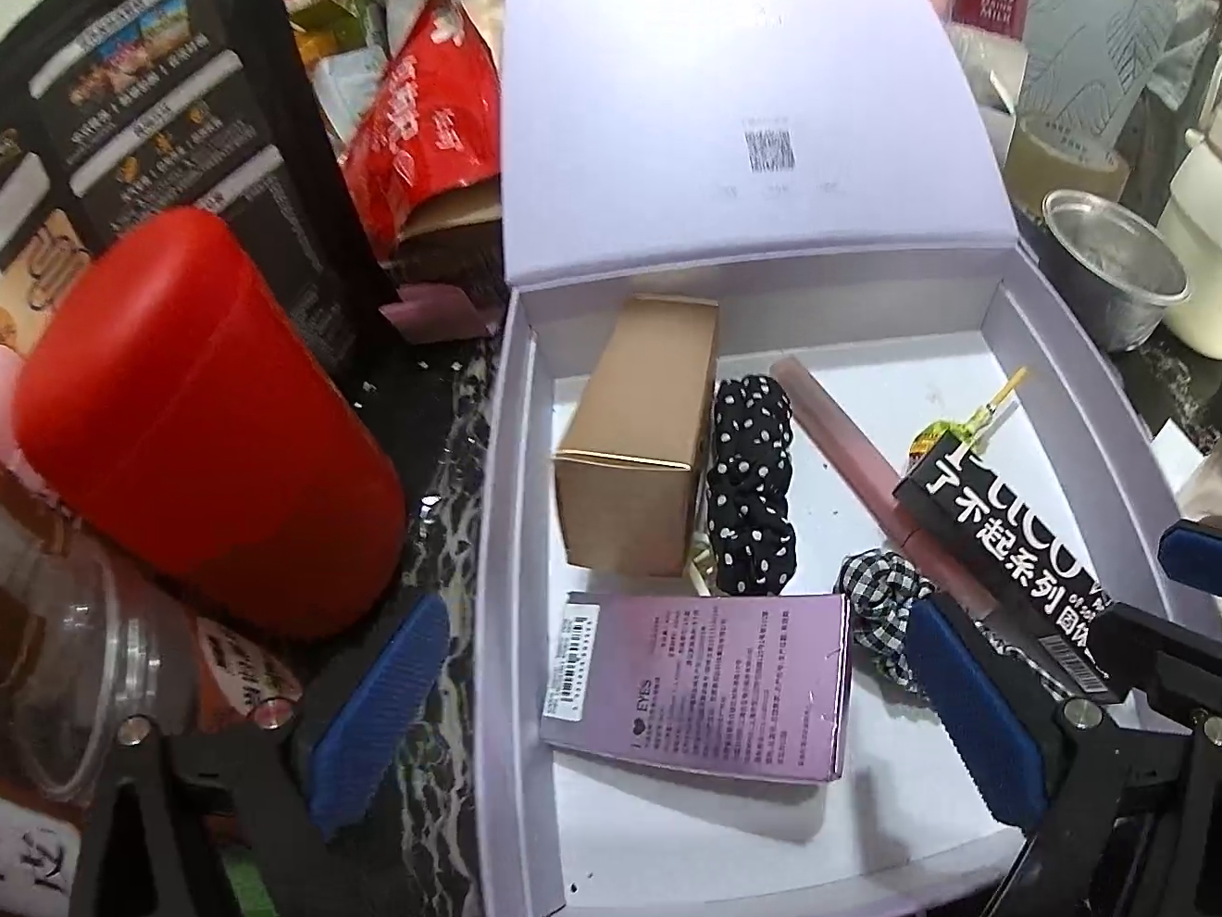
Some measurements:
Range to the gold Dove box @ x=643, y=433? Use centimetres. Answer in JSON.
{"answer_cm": 14.9}
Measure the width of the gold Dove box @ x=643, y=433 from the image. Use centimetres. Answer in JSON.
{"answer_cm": 3.7}
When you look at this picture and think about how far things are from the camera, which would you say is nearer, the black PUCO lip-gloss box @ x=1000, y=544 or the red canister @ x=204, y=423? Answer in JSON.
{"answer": "red canister"}
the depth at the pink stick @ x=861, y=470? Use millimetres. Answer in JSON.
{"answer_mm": 202}
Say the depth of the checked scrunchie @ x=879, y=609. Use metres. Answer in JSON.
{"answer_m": 0.153}
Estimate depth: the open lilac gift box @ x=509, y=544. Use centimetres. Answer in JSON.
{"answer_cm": 16.5}
